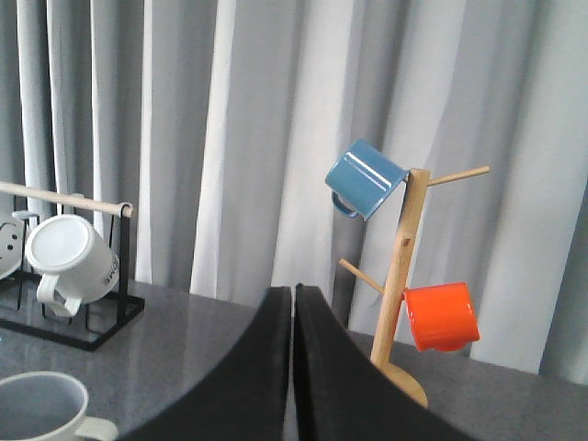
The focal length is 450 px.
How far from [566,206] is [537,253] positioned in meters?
0.07

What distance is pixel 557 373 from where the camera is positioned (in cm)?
66.6

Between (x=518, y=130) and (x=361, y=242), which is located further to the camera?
(x=361, y=242)

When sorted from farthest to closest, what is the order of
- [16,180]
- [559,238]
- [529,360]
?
[16,180]
[529,360]
[559,238]

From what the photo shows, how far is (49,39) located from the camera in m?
0.71

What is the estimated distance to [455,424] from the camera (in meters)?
0.53

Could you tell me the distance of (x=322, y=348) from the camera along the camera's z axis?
0.270ft

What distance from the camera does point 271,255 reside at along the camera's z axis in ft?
2.44

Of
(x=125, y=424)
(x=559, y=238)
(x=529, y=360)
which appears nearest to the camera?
(x=125, y=424)

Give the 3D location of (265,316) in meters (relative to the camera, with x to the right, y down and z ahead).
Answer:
(-0.005, 0.022, 0.094)

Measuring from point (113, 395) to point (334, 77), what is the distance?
490 millimetres

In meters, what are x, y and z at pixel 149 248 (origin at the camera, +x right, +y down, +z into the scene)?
(-0.238, 0.065, 0.762)

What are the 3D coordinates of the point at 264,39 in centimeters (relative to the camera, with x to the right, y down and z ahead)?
(-3.9, -24.8, 66.5)

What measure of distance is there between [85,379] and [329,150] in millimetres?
432

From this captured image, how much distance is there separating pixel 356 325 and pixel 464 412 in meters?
0.20

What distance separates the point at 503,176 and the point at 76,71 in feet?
2.22

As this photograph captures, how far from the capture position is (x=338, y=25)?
620 millimetres

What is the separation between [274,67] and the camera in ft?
2.22

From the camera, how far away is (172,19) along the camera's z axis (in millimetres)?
682

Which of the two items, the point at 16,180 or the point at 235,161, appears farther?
the point at 16,180

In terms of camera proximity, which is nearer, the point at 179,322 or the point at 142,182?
the point at 179,322

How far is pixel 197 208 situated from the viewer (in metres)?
0.76

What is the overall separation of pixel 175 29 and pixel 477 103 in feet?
1.48
